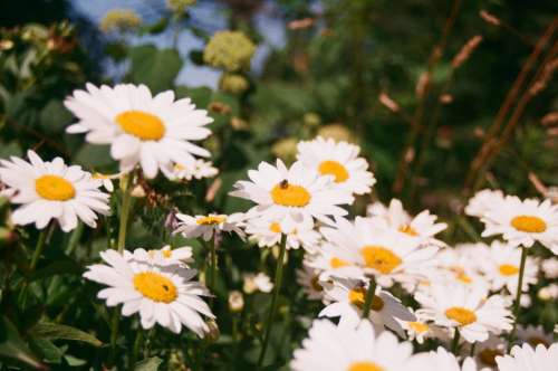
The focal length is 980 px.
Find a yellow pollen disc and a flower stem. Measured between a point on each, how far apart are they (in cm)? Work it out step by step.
Yellow pollen disc: pixel (141, 124), depth ≈ 45.5 cm
Flower stem: pixel (273, 298), depth ≈ 51.2 cm
Difference in the image plane ≈ 10.7 cm
Depth difference = 51.2 - 45.5 = 5.7 cm
Total distance = √(difference in the image plane² + depth difference²) = √(10.7² + 5.7²) = 12.1 cm
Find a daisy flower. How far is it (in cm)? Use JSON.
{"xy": [140, 125], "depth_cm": 45.4}
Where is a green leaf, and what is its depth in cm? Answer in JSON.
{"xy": [63, 333], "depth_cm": 47.6}
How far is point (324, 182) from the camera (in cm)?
52.3
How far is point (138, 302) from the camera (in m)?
0.450
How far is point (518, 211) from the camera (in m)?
0.609
